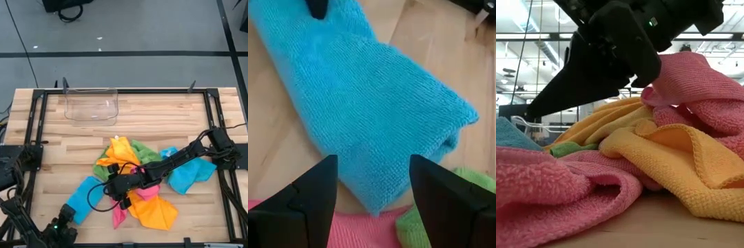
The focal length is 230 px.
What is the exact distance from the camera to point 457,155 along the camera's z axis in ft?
0.71

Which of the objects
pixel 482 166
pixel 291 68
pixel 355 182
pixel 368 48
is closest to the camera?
pixel 355 182

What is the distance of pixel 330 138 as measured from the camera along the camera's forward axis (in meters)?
0.16

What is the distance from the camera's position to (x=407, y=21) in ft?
0.95

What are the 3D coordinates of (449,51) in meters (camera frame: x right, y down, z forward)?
(0.095, -0.089, 0.289)

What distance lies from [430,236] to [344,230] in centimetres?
6.9

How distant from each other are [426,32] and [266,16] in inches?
7.52

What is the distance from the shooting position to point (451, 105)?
166 mm

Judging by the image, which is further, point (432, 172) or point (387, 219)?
point (387, 219)

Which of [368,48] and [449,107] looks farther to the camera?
[368,48]

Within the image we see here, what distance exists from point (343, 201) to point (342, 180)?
0.02 m

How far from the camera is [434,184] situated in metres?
0.08

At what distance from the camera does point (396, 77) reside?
18.4 centimetres

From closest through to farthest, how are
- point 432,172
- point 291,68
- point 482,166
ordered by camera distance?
point 432,172 < point 291,68 < point 482,166

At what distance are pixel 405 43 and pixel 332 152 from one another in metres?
0.17

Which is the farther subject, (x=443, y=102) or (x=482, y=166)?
(x=482, y=166)

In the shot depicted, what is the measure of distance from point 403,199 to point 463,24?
0.27 m

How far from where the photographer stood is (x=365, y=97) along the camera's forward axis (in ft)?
0.59

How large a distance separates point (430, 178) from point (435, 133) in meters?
0.08

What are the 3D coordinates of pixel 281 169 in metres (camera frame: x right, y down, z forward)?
(-0.064, 0.032, 0.156)

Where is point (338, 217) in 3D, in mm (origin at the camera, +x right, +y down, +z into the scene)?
(-22, 61, 147)

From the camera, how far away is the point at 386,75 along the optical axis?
18.6 cm

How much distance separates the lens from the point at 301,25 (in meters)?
0.19
